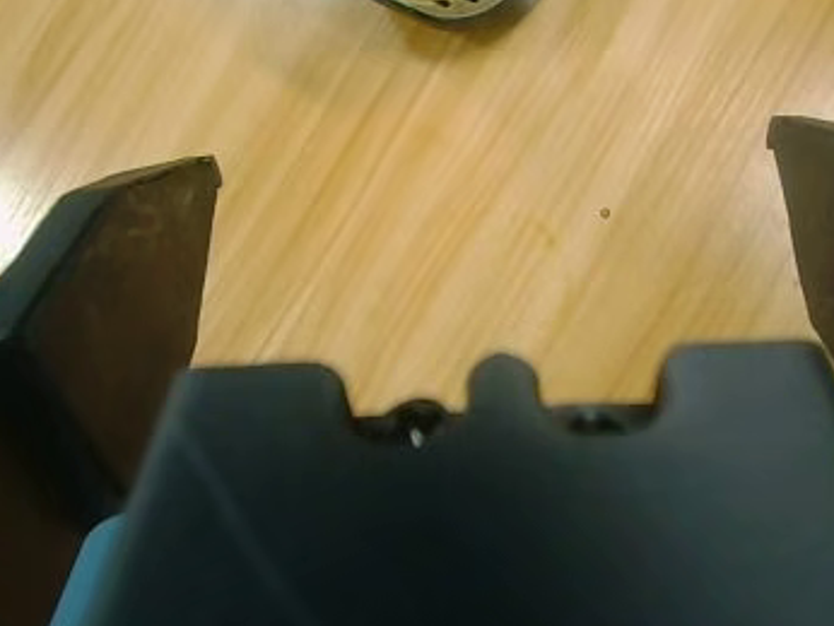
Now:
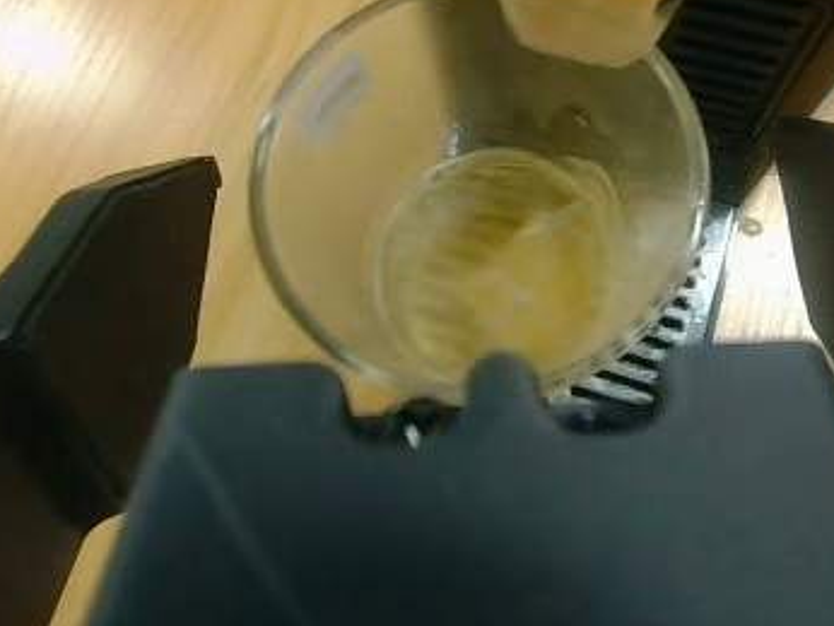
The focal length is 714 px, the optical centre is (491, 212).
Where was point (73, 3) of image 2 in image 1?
out of view
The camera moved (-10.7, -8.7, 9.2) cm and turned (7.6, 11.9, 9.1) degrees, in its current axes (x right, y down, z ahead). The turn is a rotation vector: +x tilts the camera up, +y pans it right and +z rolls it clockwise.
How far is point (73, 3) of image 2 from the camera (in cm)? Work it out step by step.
Same point in image 1: out of view, so can't triangulate
Depth ~ 26.1 cm
